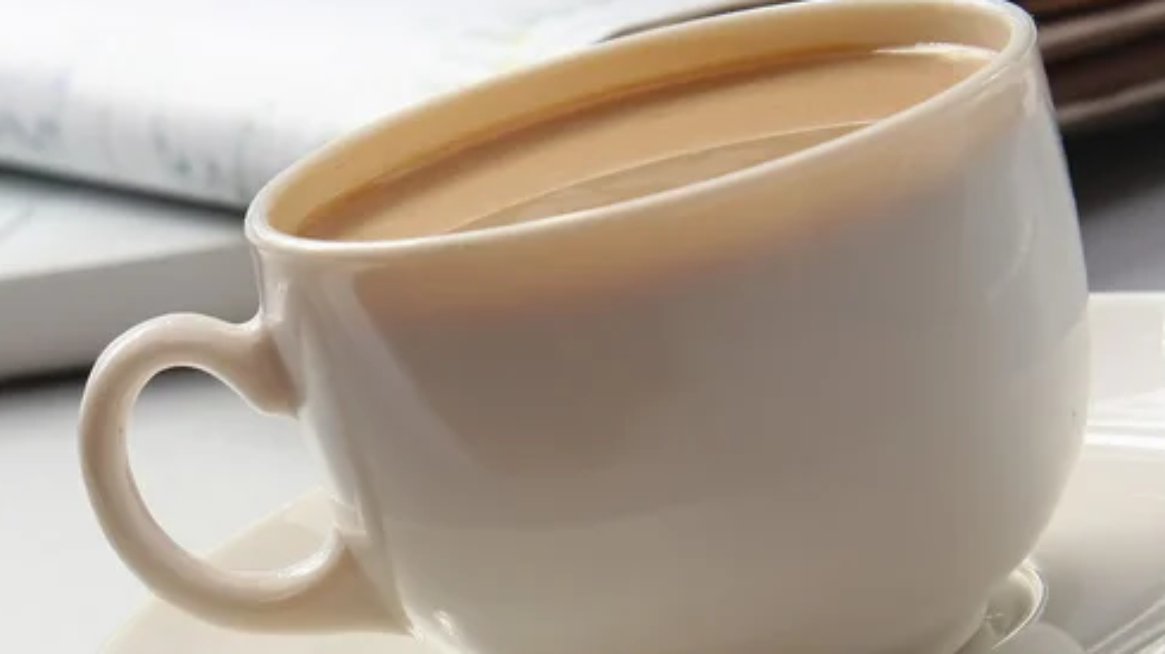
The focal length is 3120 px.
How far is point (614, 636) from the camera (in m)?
0.323
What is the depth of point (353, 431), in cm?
33.0
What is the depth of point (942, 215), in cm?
31.3
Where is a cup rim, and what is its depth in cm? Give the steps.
Pixel: (666, 198)
Opposite edges: (246, 234), (1030, 27)
Size in pixels = √((1030 - 246)² + (234 - 27)²) = 811 px
Actual size ≈ 8.5 cm
Depth = focal length · actual size / size in pixels = 3120 · 8.5 / 811 = 32.7 cm
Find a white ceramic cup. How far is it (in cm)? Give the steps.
Pixel: (666, 393)
Opposite edges: (96, 507), (1080, 300)
Size in pixels = √((1080 - 96)² + (507 - 300)²) = 1006 px
Actual size ≈ 10.2 cm
Depth = focal length · actual size / size in pixels = 3120 · 10.2 / 1006 = 31.6 cm
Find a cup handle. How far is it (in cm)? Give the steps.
Pixel: (139, 529)
Opposite edges: (124, 334), (296, 626)
Size in pixels = √((296 - 124)² + (626 - 334)²) = 339 px
Actual size ≈ 3.8 cm
Depth = focal length · actual size / size in pixels = 3120 · 3.8 / 339 = 35.0 cm
